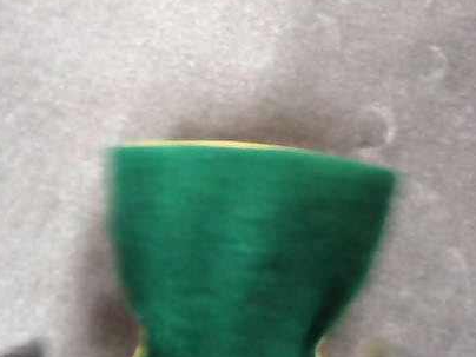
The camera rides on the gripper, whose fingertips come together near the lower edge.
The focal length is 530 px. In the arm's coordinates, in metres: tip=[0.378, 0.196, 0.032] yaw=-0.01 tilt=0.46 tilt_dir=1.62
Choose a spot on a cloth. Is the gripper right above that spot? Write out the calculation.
Cloth: pixel (242, 273)
Spot straight below the gripper: (209, 350)
Error right in the image: about 0.008 m
Error up in the image: about 0.018 m
Image right, in the arm's axes = (cos(yaw), sin(yaw)) = (cos(-0.01), sin(-0.01)) = (1.000, -0.010)
Image up, in the arm's axes = (-sin(yaw), cos(yaw)) = (0.010, 1.000)
Move = error right * image right + error up * image up = 0.008 * (1.000, -0.010) + 0.018 * (0.010, 1.000) = (0.008, 0.018) m
Goal = tip + move = (0.378, 0.196) + (0.008, 0.018) = (0.386, 0.214) m
Distance to move = sqrt(0.008^2 + 0.018^2) = 0.01970 m
Lined up (within 0.02 m)? 0.01970 < 0.02, so yes
